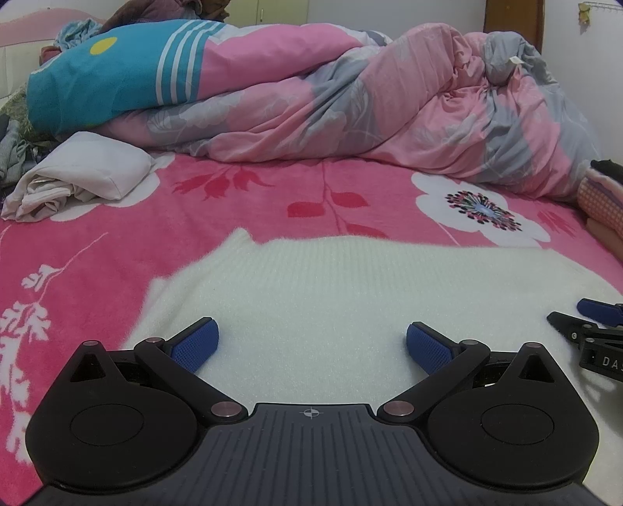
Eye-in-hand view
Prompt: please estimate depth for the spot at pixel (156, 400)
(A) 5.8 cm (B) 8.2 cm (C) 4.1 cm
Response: A

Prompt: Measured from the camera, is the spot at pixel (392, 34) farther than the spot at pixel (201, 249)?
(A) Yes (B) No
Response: A

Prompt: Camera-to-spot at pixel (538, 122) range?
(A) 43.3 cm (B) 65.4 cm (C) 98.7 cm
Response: A

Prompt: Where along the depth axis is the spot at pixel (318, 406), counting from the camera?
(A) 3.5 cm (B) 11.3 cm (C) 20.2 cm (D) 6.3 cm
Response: D

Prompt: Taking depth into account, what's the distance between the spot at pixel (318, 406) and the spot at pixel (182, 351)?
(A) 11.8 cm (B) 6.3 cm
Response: B

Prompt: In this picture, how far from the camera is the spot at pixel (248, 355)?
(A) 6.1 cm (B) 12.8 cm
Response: B

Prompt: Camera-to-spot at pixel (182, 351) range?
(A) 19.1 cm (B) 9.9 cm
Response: B

